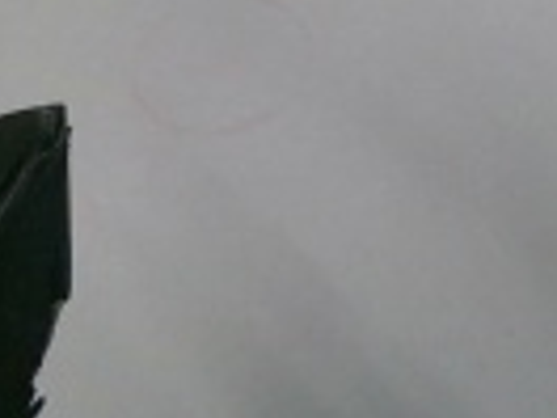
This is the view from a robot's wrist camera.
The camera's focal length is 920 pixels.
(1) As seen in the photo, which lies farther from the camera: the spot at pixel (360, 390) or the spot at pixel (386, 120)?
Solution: the spot at pixel (386, 120)
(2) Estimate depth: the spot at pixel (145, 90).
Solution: 0.193 meters
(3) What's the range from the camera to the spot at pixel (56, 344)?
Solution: 0.165 meters
